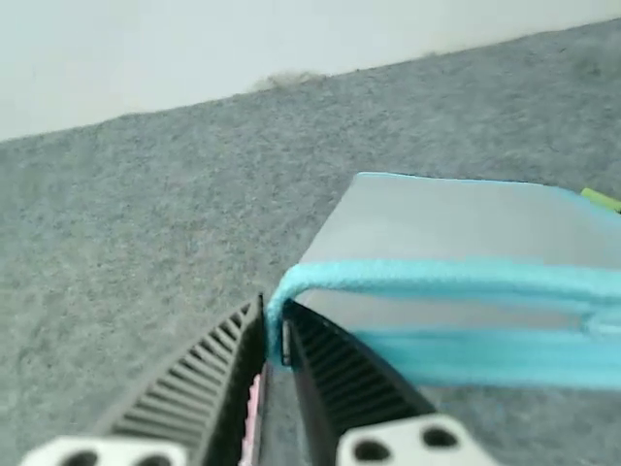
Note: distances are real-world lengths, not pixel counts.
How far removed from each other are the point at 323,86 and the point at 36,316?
265 mm

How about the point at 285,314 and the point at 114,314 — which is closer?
the point at 285,314

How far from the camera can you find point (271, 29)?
37.7cm

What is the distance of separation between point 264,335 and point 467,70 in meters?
0.299

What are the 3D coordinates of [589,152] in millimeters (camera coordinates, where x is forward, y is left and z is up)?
(274, -175, 52)

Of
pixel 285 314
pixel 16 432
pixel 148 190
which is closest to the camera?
pixel 285 314

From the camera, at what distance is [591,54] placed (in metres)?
0.330

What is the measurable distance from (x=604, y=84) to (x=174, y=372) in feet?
1.139

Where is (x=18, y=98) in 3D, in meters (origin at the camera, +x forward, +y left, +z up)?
(0.397, 0.263, 0.124)

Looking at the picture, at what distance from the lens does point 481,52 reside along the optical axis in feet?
1.149

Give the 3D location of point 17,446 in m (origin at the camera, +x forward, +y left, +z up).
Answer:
(0.219, 0.147, -0.106)

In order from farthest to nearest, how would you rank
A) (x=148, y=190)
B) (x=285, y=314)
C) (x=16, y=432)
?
(x=148, y=190) > (x=16, y=432) > (x=285, y=314)

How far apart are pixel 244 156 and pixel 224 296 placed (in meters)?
0.118

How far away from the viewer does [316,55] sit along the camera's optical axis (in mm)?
393

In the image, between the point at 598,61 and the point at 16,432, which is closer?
the point at 16,432

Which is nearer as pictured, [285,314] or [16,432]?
[285,314]

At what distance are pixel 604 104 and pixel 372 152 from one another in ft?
0.525

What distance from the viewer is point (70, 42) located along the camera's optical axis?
0.364 metres

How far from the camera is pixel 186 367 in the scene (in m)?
0.095

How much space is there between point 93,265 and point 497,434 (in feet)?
0.826

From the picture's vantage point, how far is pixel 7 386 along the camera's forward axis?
0.794ft

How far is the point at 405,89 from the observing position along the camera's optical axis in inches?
13.32

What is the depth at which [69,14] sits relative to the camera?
34.6 cm
